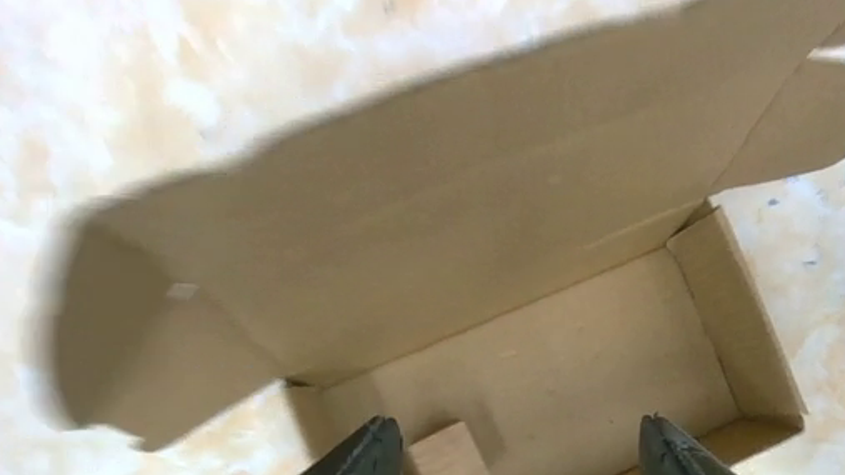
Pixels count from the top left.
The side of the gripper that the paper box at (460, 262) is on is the left.
